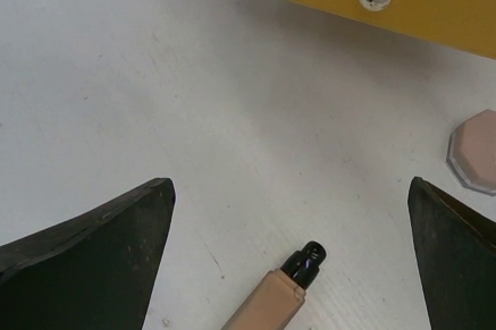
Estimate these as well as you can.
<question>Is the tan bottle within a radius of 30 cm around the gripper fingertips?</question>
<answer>Yes</answer>
